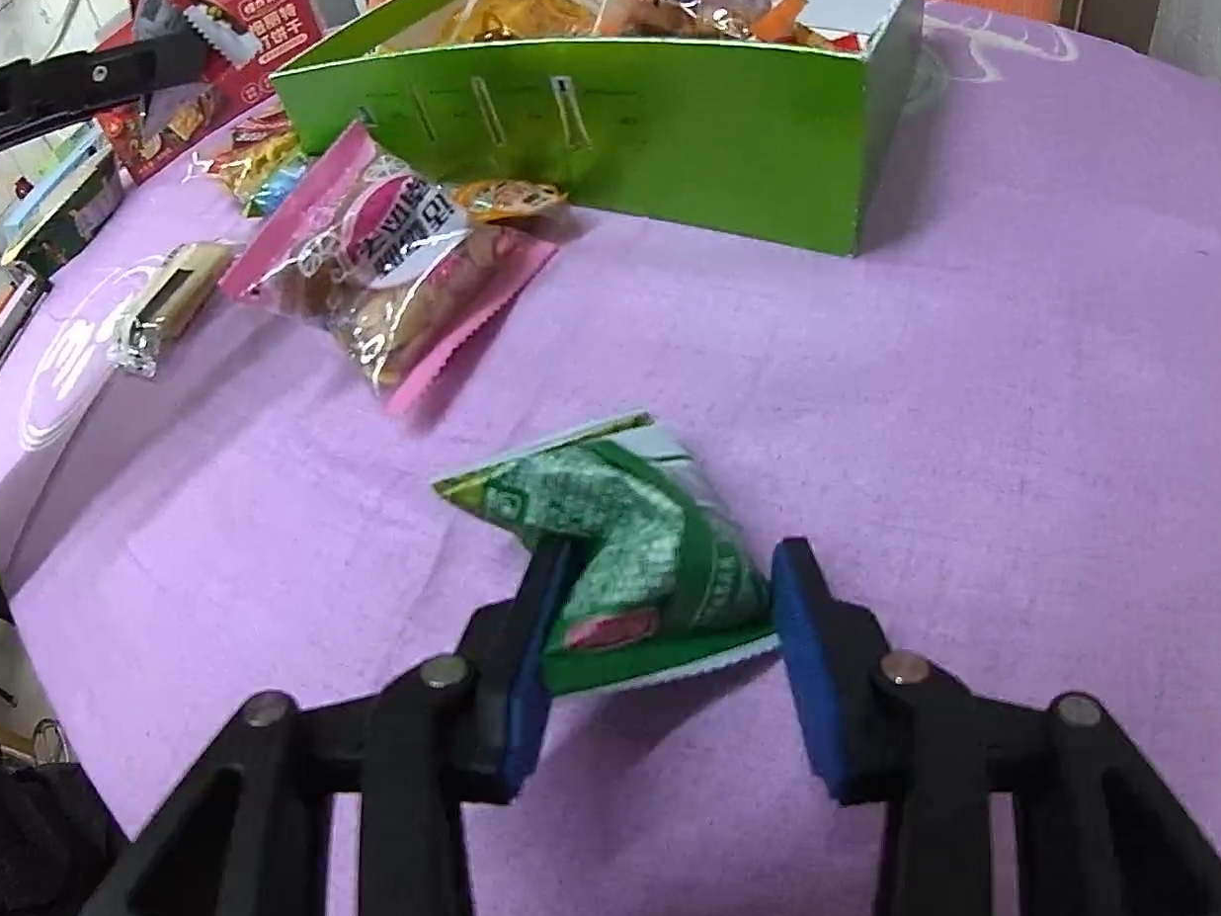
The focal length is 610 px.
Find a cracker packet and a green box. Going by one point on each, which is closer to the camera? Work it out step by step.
Cracker packet: pixel (666, 600), depth ≈ 10.0 cm
Green box: pixel (737, 135), depth ≈ 16.3 cm
Comparison: 10.0 < 16.3
Answer: cracker packet
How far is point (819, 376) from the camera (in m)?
0.157
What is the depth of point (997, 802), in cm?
9.0
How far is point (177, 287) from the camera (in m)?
0.221
